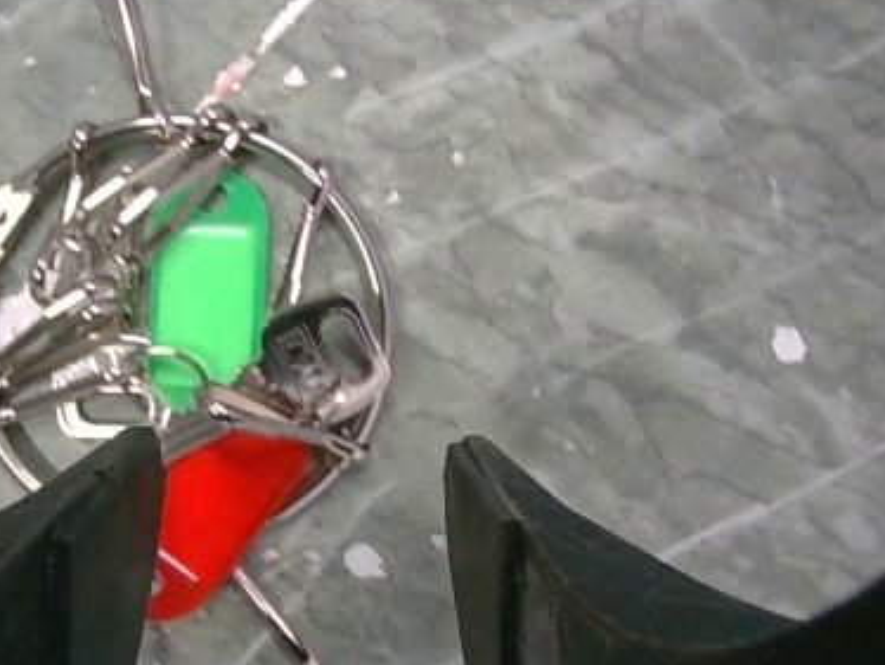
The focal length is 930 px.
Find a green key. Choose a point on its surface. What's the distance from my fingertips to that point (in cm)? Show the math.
Where the fingertips would meet: pixel (320, 444), depth ≈ 14.9 cm
Green key: pixel (209, 280), depth ≈ 17.9 cm
Forward = object depth - fingertip depth = 17.9 - 14.9 = 3.0 cm
Right of the fingertips ≈ -2.2 cm
Down from the fingertips ≈ -2.8 cm
Total distance = sqrt(forward^2 + right^2 + down^2) = sqrt(3.0^2 + (-2.2)^2 + (-2.8)^2) = 4.7 cm
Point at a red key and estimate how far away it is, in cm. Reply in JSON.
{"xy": [209, 531], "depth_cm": 17.4}
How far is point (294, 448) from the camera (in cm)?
17.7
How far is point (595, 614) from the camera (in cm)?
7.4
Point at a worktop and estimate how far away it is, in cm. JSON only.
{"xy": [796, 110], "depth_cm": 18.4}
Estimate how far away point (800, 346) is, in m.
0.184
